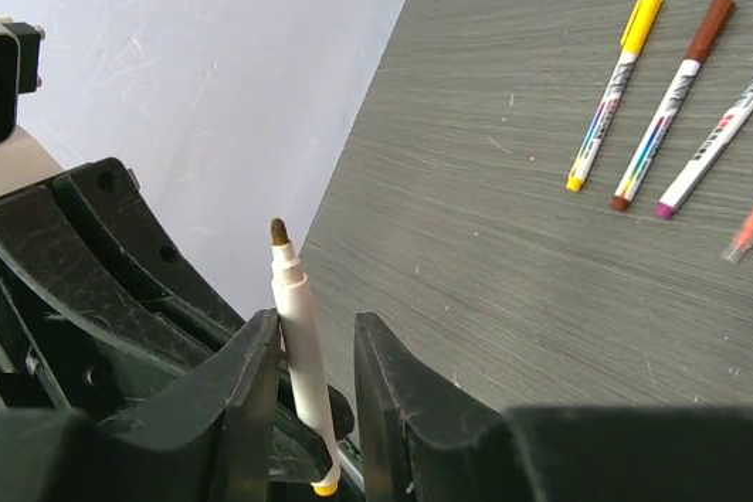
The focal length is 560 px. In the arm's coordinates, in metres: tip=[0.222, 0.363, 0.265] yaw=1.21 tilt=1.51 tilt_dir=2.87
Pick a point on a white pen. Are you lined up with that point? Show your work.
White pen: at (295, 302)
Where the gripper would land if it went straight down: (731, 458)
Gap right in the image ≈ 0.009 m, after correcting for the viewing angle (in raw pixels, the point is left of the landing spot)
Gap up in the image ≈ -0.002 m
Image right, in the arm's axes = (cos(yaw), sin(yaw)) = (cos(1.21), sin(1.21)) = (0.353, 0.936)
Image up, in the arm's axes = (-sin(yaw), cos(yaw)) = (-0.936, 0.353)
Move = gap right × image right + gap up × image up = 0.009 × (0.353, 0.936) + (-0.002) × (-0.936, 0.353) = (0.005, 0.008) m
New position = tip + move = (0.222, 0.363) + (0.005, 0.008) = (0.227, 0.371) m
Distance to move = √(0.005² + 0.008²) = 0.009 m
Lined up (within 0.02 m)? 0.009 < 0.02, so yes
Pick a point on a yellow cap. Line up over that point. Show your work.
Yellow cap: at (645, 12)
Where the gripper would land if it went straight down: (731, 458)
Gap right in the image ≈ 0.061 m, after correcting for the viewing angle (in raw pixels, the point is left of the landing spot)
Gap up in the image ≈ 0.278 m
Image right, in the arm's axes = (cos(yaw), sin(yaw)) = (cos(1.21), sin(1.21)) = (0.353, 0.936)
Image up, in the arm's axes = (-sin(yaw), cos(yaw)) = (-0.936, 0.353)
Move = gap right × image right + gap up × image up = 0.061 × (0.353, 0.936) + 0.278 × (-0.936, 0.353) = (-0.239, 0.155) m
New position = tip + move = (0.222, 0.363) + (-0.239, 0.155) = (-0.017, 0.518) m
Distance to move = √((-0.239)² + 0.155²) = 0.285 m
Lined up already (within 0.02 m)? 0.285 ≥ 0.02, so no
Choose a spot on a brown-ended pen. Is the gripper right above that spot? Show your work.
Brown-ended pen: at (721, 9)
Where the gripper would land if it went straight down: (731, 458)
Gap right in the image ≈ 0.094 m
Gap up in the image ≈ 0.241 m
Image right, in the arm's axes = (cos(yaw), sin(yaw)) = (cos(1.21), sin(1.21)) = (0.353, 0.936)
Image up, in the arm's axes = (-sin(yaw), cos(yaw)) = (-0.936, 0.353)
Move = gap right × image right + gap up × image up = 0.094 × (0.353, 0.936) + 0.241 × (-0.936, 0.353) = (-0.192, 0.173) m
New position = tip + move = (0.222, 0.363) + (-0.192, 0.173) = (0.030, 0.536) m
Distance to move = √((-0.192)² + 0.173²) = 0.258 m
Lined up (within 0.02 m)? 0.258 ≥ 0.02, so no
